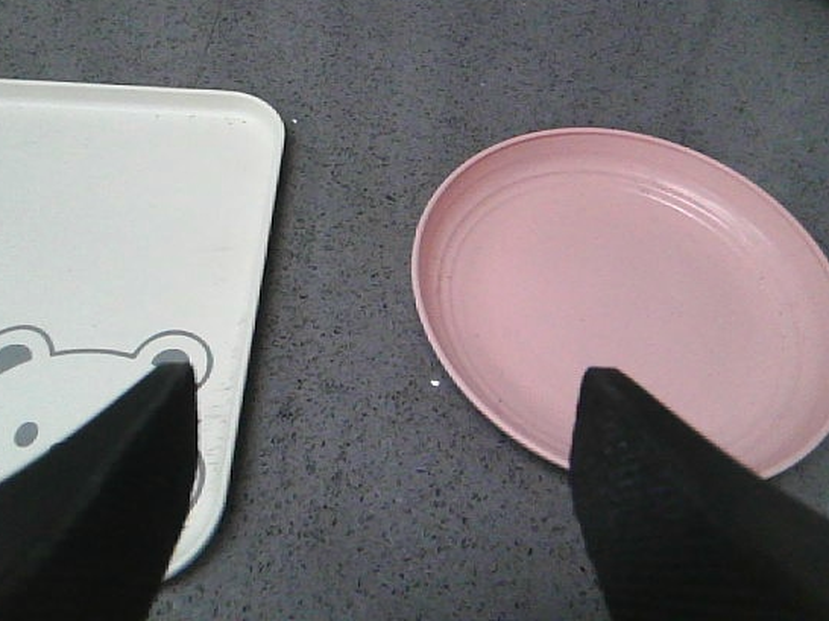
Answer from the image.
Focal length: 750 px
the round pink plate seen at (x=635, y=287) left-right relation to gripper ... Right.
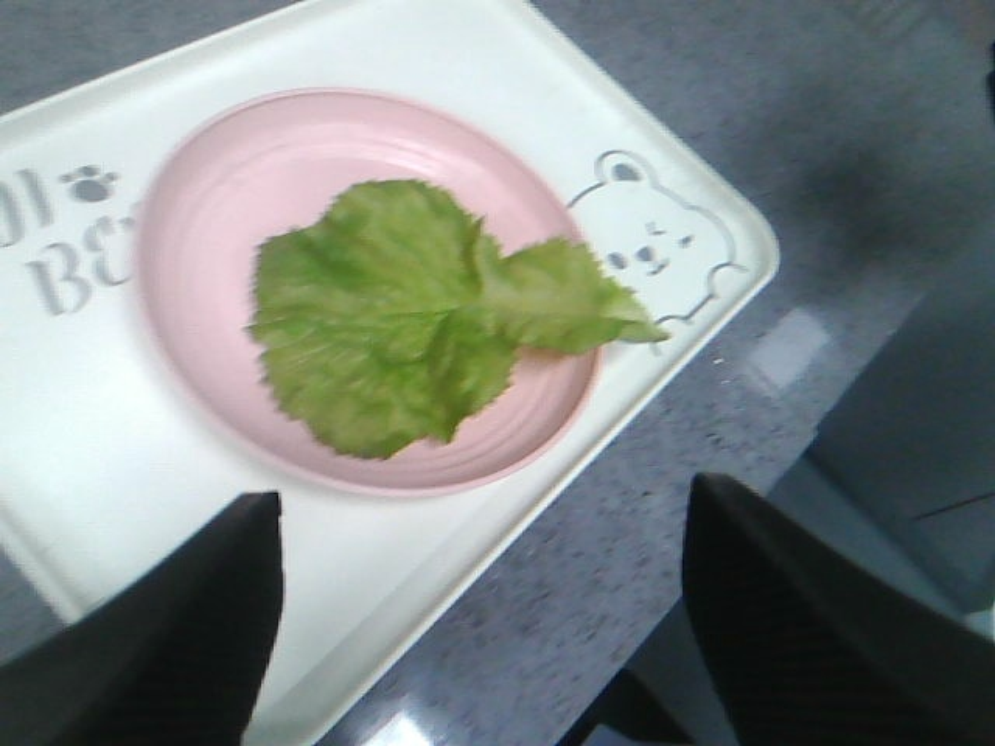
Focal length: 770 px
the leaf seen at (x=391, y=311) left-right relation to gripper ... Left.
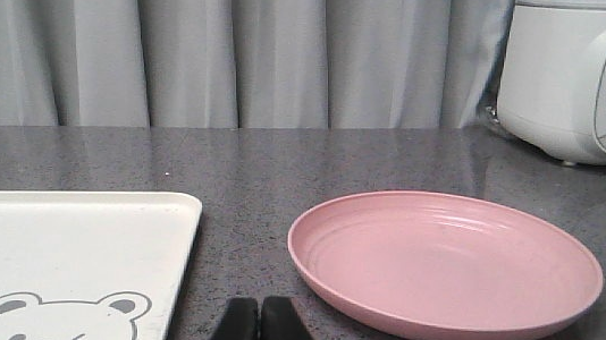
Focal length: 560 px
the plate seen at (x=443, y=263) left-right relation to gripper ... Right.
